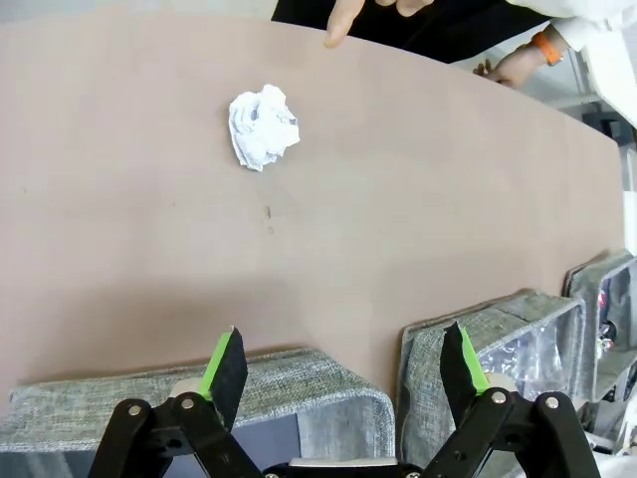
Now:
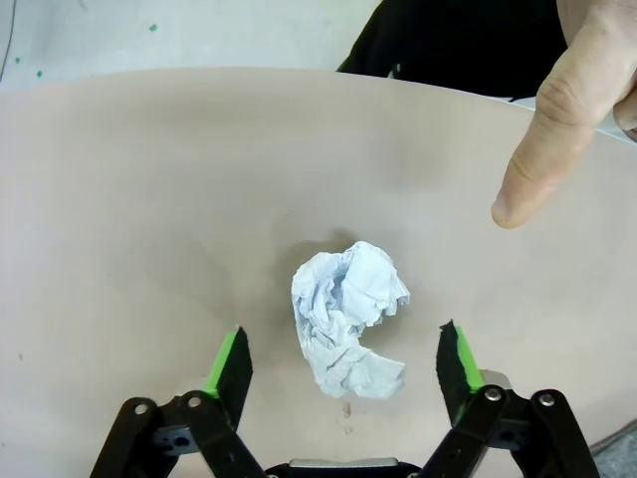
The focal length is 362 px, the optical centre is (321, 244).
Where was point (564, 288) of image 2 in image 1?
[403, 144]
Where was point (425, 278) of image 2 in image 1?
[304, 124]
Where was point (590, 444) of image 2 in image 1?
[483, 297]
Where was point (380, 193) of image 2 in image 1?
[273, 77]
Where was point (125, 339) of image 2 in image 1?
[121, 161]
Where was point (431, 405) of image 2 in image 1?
[325, 215]
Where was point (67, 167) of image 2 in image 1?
[96, 61]
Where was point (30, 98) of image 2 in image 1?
[72, 25]
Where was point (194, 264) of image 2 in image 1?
[171, 110]
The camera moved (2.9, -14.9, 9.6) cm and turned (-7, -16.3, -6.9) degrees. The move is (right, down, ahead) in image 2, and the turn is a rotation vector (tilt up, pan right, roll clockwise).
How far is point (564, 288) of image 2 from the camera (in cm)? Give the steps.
Match in image 1: (403, 144)
Lens distortion: too large to triangulate
Depth by eye: about 19.4 cm
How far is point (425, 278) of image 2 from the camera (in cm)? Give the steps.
Match in image 1: (304, 124)
Lens distortion: small
With the camera's turn undone = (304, 124) rotated by (7, 16.3, 6.9) degrees = (429, 72)
Shift in y = 72 - 278 = -206 px
Pixels from centre = 72 - 244 = -172 px
Depth = (focal length * move down - pixels from centre * move ahead) / shift = (362 * (-14.9) - (-172) * 9.6) / (-206) = (-5393.8 - (-1651.2)) / (-206) = -3742.6 / (-206) = 18.2 cm
